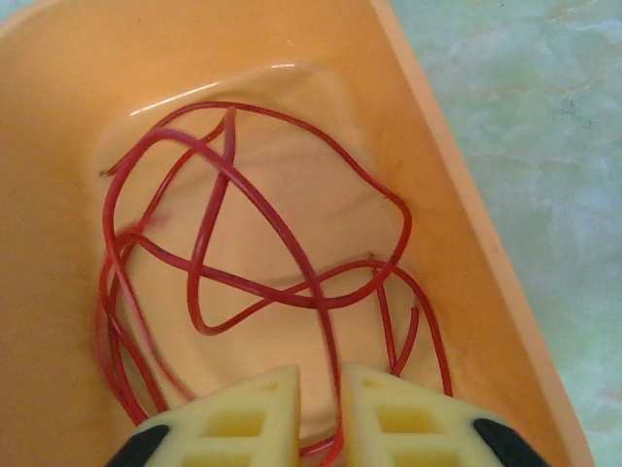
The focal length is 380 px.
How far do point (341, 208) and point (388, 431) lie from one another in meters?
0.116

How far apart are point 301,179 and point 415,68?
77 millimetres

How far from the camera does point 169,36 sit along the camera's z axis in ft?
0.556

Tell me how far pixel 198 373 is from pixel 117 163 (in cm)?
11.3

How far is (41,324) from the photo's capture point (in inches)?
5.50

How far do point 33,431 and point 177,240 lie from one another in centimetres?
8.9

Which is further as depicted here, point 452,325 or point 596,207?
point 596,207

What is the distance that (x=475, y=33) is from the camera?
0.656ft

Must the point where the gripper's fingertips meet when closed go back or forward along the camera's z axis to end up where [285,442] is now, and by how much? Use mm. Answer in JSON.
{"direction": "back", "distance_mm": 31}

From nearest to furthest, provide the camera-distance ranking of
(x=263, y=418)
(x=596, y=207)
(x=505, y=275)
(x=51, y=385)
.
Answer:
(x=263, y=418) < (x=505, y=275) < (x=51, y=385) < (x=596, y=207)

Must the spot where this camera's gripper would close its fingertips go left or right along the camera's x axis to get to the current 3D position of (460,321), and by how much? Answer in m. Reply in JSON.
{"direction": "right", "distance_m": 0.051}

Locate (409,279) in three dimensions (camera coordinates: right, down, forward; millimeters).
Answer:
(41, 19, 160)

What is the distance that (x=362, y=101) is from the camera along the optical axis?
174 millimetres

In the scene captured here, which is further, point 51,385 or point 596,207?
point 596,207

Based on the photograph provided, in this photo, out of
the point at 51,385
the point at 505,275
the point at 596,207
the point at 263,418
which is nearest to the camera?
the point at 263,418

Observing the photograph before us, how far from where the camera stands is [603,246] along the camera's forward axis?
0.166m

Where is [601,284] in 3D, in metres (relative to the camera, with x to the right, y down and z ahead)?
(0.124, 0.022, 0.162)

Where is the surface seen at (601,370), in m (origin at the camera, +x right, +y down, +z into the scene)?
(0.118, 0.056, 0.154)

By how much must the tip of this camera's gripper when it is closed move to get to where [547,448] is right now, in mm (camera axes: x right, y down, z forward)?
(60, 19, 5)

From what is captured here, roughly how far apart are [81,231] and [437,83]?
7.49 inches

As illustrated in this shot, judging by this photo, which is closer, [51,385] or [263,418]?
[263,418]

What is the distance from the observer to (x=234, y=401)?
7.2cm

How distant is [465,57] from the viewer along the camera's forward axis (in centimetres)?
19.7

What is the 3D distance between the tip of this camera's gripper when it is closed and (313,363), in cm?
7.1

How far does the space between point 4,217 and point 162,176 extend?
68 millimetres

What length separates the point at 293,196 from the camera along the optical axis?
18.2cm

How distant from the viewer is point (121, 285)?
0.177 metres
